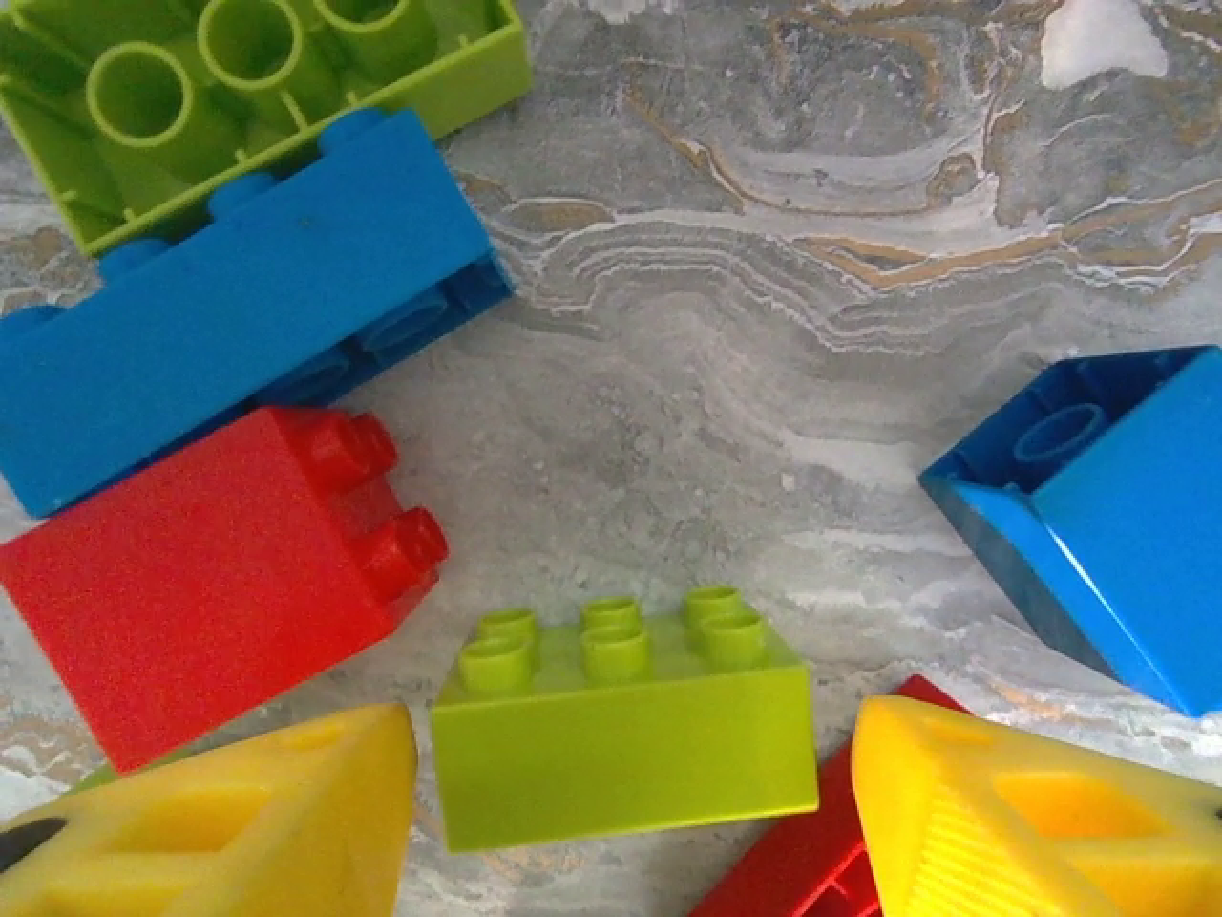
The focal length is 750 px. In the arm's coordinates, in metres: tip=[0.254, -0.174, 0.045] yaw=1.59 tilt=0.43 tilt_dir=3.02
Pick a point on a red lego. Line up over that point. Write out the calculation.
Red lego: pixel (210, 574)
Going straight down, the gripper lands at: (630, 741)
Gap right in the picture ≈ -0.051 m
Gap up in the picture ≈ 0.021 m
Picture right, in the arm's axes = (cos(yaw), sin(yaw)) = (cos(1.59), sin(1.59)) = (-0.019, 1.000)
Picture up, in the arm's axes = (-sin(yaw), cos(yaw)) = (-1.000, -0.019)
Move = gap right · picture right + gap up · picture up = -0.051 · (-0.019, 1.000) + 0.021 · (-1.000, -0.019) = (-0.020, -0.051) m
Target = tip + move = (0.254, -0.174) + (-0.020, -0.051) = (0.234, -0.225) m
Length of the move = √((-0.020)² + (-0.051)²) = 0.055 m
Lined up already (within 0.02 m)? 0.055 ≥ 0.02, so no
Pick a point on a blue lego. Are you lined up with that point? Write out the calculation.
Blue lego: pixel (239, 306)
Going straight down, the gripper lands at: (630, 741)
Gap right in the picture ≈ -0.047 m
Gap up in the picture ≈ 0.053 m
Picture right, in the arm's axes = (cos(yaw), sin(yaw)) = (cos(1.59), sin(1.59)) = (-0.019, 1.000)
Picture up, in the arm's axes = (-sin(yaw), cos(yaw)) = (-1.000, -0.019)
Move = gap right · picture right + gap up · picture up = -0.047 · (-0.019, 1.000) + 0.053 · (-1.000, -0.019) = (-0.052, -0.048) m
Target = tip + move = (0.254, -0.174) + (-0.052, -0.048) = (0.202, -0.222) m
Length of the move = √((-0.052)² + (-0.048)²) = 0.071 m
Lined up (within 0.02 m)? 0.071 ≥ 0.02, so no
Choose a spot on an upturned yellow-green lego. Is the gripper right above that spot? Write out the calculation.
Upturned yellow-green lego: pixel (251, 86)
Going straight down, the gripper lands at: (630, 741)
Gap right in the picture ≈ -0.048 m
Gap up in the picture ≈ 0.083 m
Picture right, in the arm's axes = (cos(yaw), sin(yaw)) = (cos(1.59), sin(1.59)) = (-0.019, 1.000)
Picture up, in the arm's axes = (-sin(yaw), cos(yaw)) = (-1.000, -0.019)
Move = gap right · picture right + gap up · picture up = -0.048 · (-0.019, 1.000) + 0.083 · (-1.000, -0.019) = (-0.082, -0.050) m
Target = tip + move = (0.254, -0.174) + (-0.082, -0.050) = (0.172, -0.224) m
Length of the move = √((-0.082)² + (-0.050)²) = 0.096 m
Lined up (within 0.02 m)? 0.096 ≥ 0.02, so no
